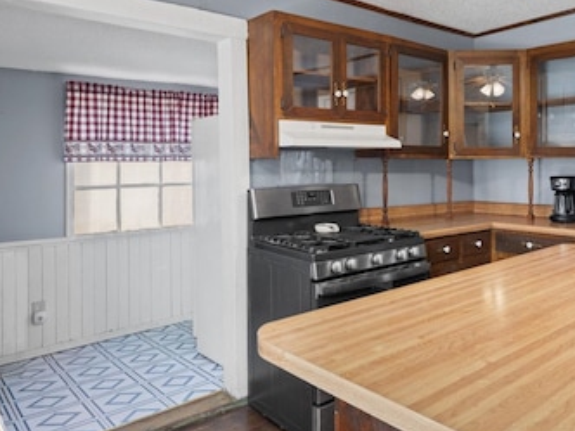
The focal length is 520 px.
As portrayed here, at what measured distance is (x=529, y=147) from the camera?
3368mm

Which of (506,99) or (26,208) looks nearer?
(506,99)

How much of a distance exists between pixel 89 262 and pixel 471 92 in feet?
10.4

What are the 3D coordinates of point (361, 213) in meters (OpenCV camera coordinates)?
(0.51, -0.01, 3.52)

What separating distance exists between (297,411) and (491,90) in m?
2.48

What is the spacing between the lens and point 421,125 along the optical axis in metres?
3.43

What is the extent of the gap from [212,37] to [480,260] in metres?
2.18

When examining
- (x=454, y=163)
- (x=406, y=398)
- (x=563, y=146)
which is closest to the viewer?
(x=406, y=398)

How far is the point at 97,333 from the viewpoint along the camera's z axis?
4.42 meters

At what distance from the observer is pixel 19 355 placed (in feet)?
13.6

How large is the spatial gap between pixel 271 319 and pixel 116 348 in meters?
1.90

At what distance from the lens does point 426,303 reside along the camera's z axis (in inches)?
53.0

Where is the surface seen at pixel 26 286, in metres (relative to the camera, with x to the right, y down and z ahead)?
(-1.79, 0.48, 4.16)

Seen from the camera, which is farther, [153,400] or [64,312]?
[64,312]

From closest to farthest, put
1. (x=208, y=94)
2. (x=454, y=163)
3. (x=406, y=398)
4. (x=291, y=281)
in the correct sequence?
1. (x=406, y=398)
2. (x=291, y=281)
3. (x=454, y=163)
4. (x=208, y=94)

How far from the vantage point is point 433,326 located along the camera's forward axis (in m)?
1.17

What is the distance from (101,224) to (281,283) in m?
2.54

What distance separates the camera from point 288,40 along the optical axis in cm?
274

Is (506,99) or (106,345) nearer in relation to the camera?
(506,99)

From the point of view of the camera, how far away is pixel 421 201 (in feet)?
12.8

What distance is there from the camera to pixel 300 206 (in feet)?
10.1

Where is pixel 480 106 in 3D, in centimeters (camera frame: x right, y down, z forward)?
(140, -79, 353)

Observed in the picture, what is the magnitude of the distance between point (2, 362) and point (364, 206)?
8.86 ft
